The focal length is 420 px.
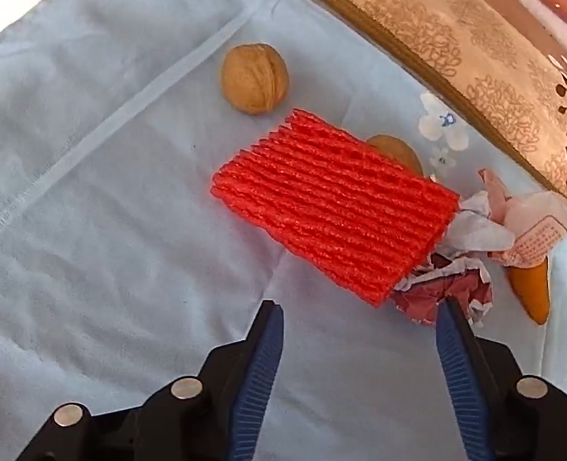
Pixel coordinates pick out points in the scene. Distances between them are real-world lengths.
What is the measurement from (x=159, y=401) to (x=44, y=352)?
0.079m

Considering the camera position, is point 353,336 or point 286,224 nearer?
point 286,224

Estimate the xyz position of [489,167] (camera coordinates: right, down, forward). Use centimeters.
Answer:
(14.6, -4.4, 26.9)

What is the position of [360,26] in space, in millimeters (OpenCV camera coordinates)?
(64, -182, 334)

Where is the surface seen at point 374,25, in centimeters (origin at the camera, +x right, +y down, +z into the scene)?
(7.5, -18.2, 33.1)

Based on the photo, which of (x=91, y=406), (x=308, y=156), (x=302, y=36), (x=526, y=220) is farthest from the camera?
(x=302, y=36)

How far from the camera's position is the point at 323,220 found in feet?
0.524

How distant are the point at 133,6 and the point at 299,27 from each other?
103 mm

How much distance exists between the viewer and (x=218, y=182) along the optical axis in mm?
174

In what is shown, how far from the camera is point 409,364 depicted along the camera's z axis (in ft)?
0.629

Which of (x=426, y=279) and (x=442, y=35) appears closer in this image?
(x=426, y=279)

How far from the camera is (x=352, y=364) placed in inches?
7.07

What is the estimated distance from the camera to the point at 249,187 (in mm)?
169

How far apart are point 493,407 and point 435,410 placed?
0.135 meters

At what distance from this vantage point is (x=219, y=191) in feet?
0.570

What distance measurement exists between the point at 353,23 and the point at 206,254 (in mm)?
270

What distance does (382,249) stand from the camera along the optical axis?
15.1cm

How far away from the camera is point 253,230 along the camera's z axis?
0.182 m

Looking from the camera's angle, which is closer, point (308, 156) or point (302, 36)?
point (308, 156)

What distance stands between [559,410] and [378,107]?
0.219m

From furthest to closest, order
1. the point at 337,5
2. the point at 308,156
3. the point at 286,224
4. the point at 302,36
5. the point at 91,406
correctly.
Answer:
the point at 337,5 → the point at 302,36 → the point at 308,156 → the point at 286,224 → the point at 91,406

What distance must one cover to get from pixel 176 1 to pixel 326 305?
0.588 feet

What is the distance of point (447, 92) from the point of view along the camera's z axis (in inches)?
14.18
